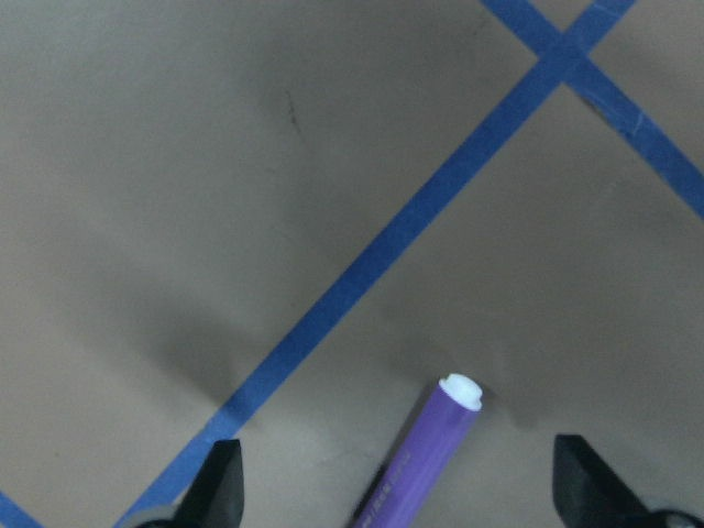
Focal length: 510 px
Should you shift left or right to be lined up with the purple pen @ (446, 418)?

right

